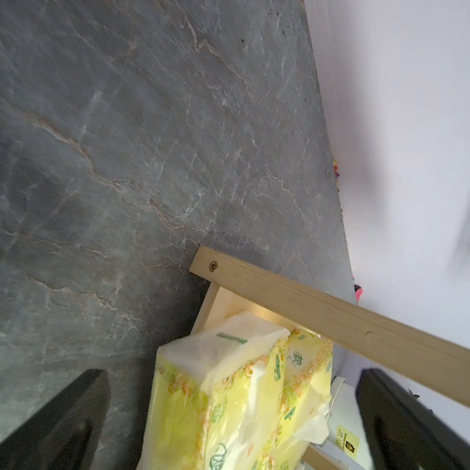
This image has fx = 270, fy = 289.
[INFO] finger-to-yellow-green tissue pack located at (218, 384) gap: 38 millimetres
